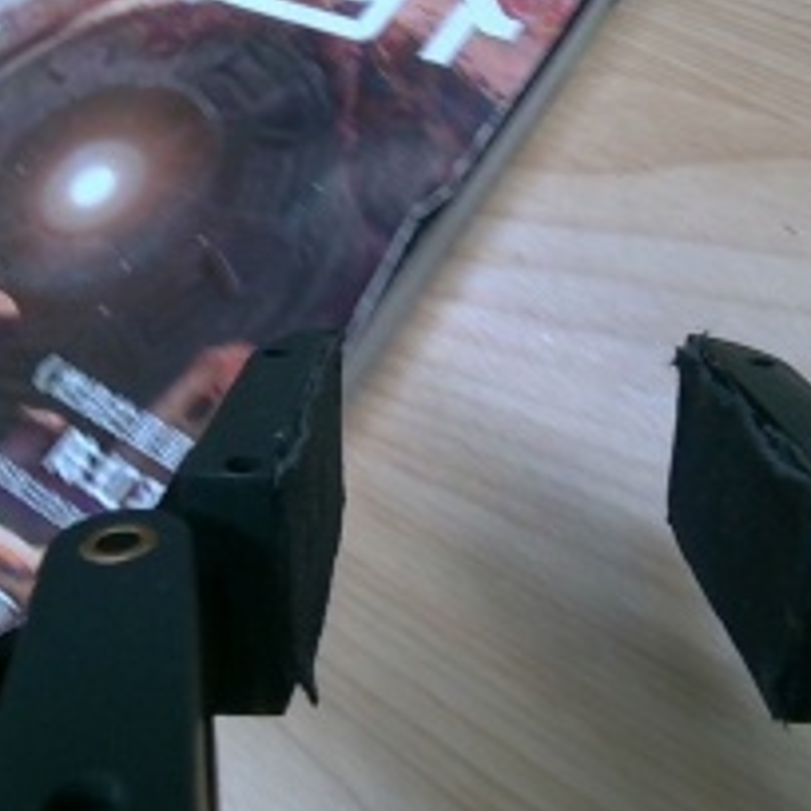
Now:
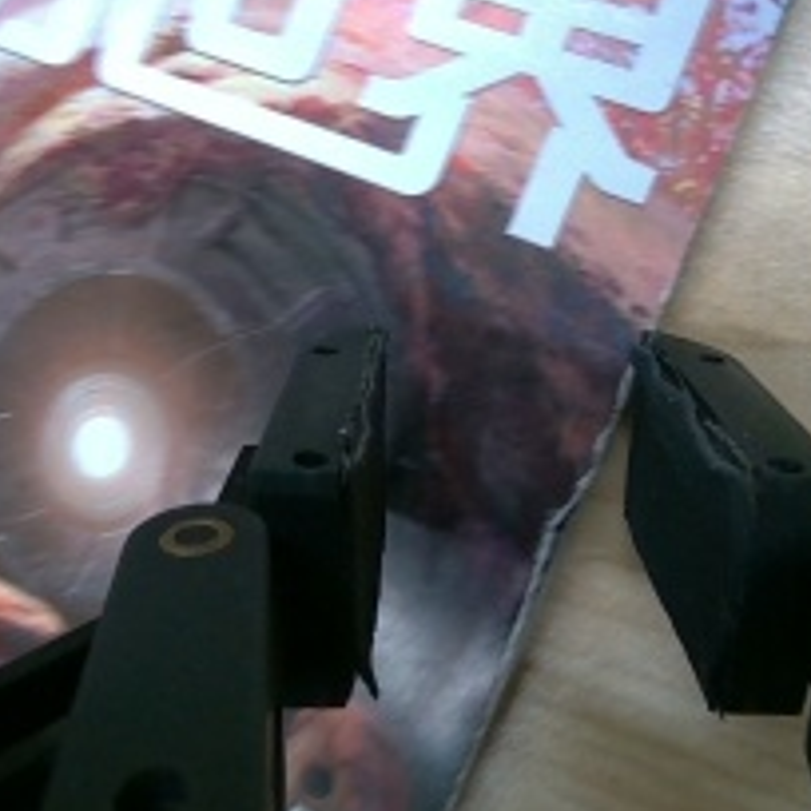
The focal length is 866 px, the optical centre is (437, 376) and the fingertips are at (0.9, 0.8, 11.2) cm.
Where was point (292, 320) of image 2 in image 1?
[260, 108]
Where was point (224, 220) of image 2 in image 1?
[228, 55]
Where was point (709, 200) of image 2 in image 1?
[555, 38]
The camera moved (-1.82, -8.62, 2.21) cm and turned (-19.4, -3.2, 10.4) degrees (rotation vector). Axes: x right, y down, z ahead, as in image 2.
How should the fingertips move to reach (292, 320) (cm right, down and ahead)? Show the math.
Match in image 1: (260, 108)
Lens distortion: small
Without the rotation = (260, 108) rotated by (19.4, 3.2, -10.4) degrees = (201, -217)
Parallax in y = -217 - 320 = -537 px
Pixels from centre = -217 - 376 = -593 px
Depth = (focal length · move down - pixels from centre · move ahead) / parallax = (866 · (-8.62) - (-593) · 2.21) / (-537) = (-7464.92 - (-1310.53)) / (-537) = -6154.39 / (-537) = 11.5 cm
Right of the camera = (x - centre x) · depth / focal length = (292 - 437) · 11.5 / 866 = -1.9 cm
Down from the camera = (y - centre y) · depth / focal length = (320 - 376) · 11.5 / 866 = -0.7 cm
From the fingertips = (right, down, depth) - fingertips = (-1.9, -0.7, 11.5) - (0.9, 0.8, 11.2) = (-2.8, -1.5, 0.3) cm
Between the fingers? maybe
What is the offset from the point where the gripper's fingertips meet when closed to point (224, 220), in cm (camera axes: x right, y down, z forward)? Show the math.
Match in image 1: (228, 55)
Lens distortion: small
Without the rotation = (228, 55) rotated by (19.4, 3.2, -10.4) degrees = (147, -281)
Parallax in y = -281 - 220 = -501 px
Pixels from centre = -281 - 376 = -657 px
Depth = (focal length · move down - pixels from centre · move ahead) / parallax = (866 · (-8.62) - (-657) · 2.21) / (-501) = (-7464.92 - (-1451.97)) / (-501) = -6012.95 / (-501) = 12.0 cm
Right of the camera = (x - centre x) · depth / focal length = (224 - 437) · 12.0 / 866 = -3.0 cm
Down from the camera = (y - centre y) · depth / focal length = (220 - 376) · 12.0 / 866 = -2.2 cm
From the fingertips = (right, down, depth) - fingertips = (-3.0, -2.2, 12.0) - (0.9, 0.8, 11.2) = (-3.9, -3.0, 0.8) cm
Between the fingers? no
